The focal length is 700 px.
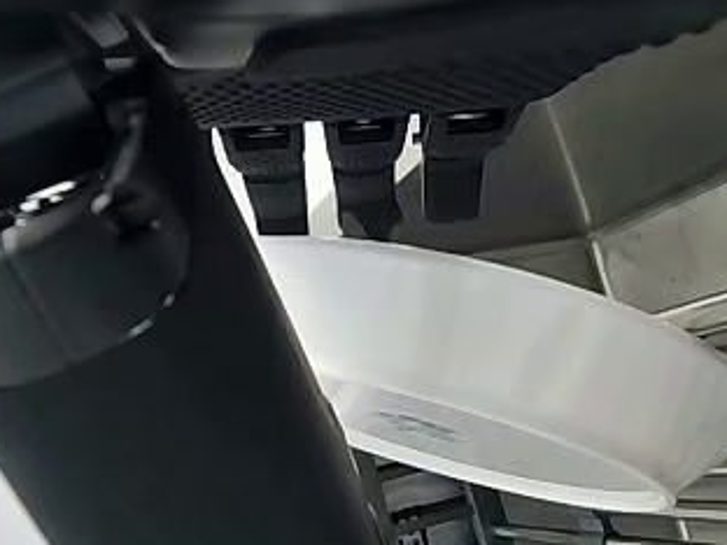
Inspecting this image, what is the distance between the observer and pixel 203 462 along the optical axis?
0.073 m

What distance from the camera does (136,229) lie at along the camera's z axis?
0.208 ft

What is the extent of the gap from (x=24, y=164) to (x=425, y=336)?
0.400 feet

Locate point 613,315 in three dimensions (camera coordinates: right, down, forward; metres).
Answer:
(0.055, 0.010, 0.167)

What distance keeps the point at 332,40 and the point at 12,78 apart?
0.094 feet

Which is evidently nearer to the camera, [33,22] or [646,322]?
[33,22]

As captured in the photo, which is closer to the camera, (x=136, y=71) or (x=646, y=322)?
(x=136, y=71)

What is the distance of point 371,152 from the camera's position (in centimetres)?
16.0

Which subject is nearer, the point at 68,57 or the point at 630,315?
the point at 68,57

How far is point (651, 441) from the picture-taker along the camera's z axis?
18.7cm

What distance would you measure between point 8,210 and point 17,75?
13mm

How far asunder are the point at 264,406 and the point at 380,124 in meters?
0.089

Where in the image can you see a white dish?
(523, 378)

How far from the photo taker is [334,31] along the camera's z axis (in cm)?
6.6

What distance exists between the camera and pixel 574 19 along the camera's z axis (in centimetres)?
6.6

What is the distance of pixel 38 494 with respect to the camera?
72 millimetres

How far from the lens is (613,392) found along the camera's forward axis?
177 mm

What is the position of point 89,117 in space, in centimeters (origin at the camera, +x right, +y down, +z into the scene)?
(-2.4, -1.4, 6.1)
